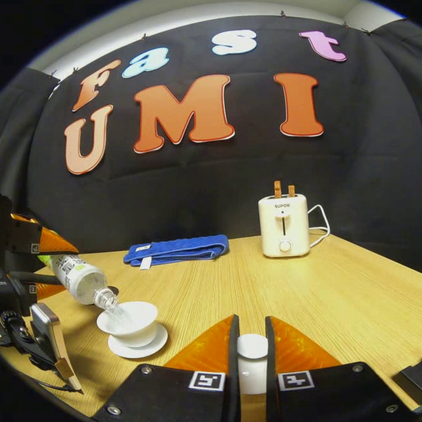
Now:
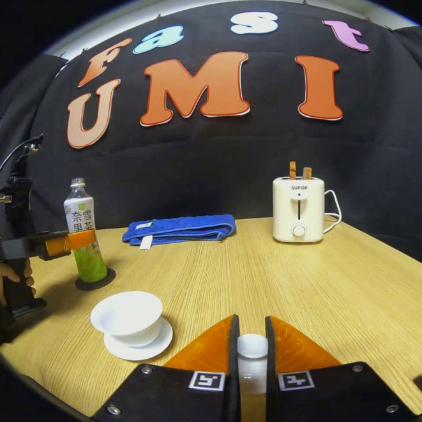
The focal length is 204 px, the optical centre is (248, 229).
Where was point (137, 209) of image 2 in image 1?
[136, 233]
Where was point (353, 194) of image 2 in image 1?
[340, 207]
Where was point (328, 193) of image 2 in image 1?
[316, 208]
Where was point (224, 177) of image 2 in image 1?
[215, 199]
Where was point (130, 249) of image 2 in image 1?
[131, 269]
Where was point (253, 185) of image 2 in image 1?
[242, 206]
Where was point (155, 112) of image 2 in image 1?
[147, 139]
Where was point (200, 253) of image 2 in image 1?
[195, 271]
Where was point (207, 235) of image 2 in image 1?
[202, 254]
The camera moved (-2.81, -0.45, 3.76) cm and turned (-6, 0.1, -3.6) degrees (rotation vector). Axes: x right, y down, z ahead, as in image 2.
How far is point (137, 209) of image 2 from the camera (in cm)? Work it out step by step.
In image 1: (136, 233)
Lens distortion: too large to triangulate
Estimated depth ~ 68.6 cm
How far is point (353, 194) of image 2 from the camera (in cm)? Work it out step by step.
In image 1: (340, 207)
Lens distortion: too large to triangulate
Estimated depth ~ 67.4 cm
